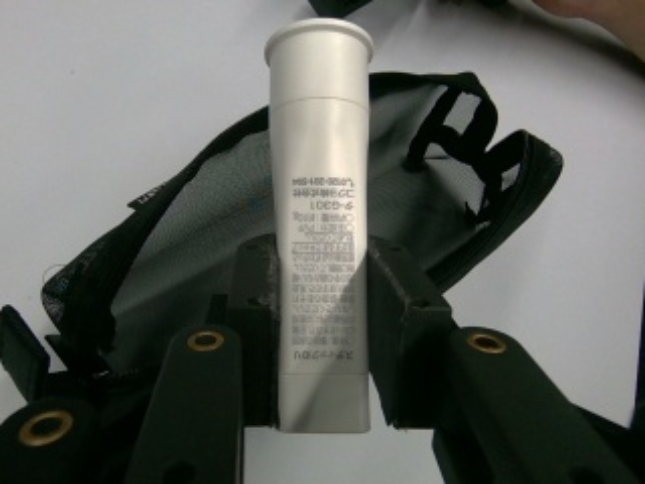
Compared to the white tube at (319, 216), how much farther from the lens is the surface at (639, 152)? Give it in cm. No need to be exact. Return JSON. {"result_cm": 20}
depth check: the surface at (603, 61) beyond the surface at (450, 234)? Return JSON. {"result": true}
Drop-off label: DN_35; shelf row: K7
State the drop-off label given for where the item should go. The label is DN_35.
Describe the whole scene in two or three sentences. Two dark gripper jaws are positioned on either side of a white plastic tube with Japanese text printed on it. Behind it, a dark mesh pouch with black edging lies on a pale surface. Part of a person's hand shows at the top right corner.
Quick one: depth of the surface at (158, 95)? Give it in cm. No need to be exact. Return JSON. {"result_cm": 24}
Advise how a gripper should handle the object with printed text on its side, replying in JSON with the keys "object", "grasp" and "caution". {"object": "white glue-stick-like tube", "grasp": "close the jaws evenly on both sides of the body", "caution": "use moderate force so the smooth plastic neither slips nor gets crushed"}
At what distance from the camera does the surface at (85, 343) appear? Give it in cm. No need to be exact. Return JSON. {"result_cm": 12}
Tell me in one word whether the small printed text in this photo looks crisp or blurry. Blurry
